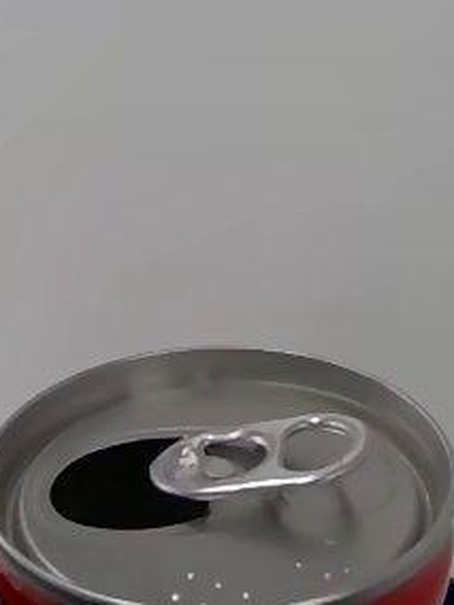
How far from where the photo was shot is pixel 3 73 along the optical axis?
0.664m

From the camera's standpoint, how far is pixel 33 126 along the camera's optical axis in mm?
651

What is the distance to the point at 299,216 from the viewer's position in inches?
20.62

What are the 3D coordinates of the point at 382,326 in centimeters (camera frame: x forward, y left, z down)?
(49.3, -9.1, 1.4)

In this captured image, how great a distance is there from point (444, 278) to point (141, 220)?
0.228 meters

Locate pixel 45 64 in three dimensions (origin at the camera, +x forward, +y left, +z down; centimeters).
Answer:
(63.7, 13.8, -18.1)

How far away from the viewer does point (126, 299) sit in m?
0.612

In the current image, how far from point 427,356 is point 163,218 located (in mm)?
212

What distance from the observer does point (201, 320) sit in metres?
0.573

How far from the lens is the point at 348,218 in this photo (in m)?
0.503

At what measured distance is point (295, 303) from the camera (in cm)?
52.8

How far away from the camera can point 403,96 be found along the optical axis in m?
0.478

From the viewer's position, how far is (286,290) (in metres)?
0.532

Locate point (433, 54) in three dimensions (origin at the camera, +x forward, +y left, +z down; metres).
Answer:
(0.467, -0.115, -0.138)
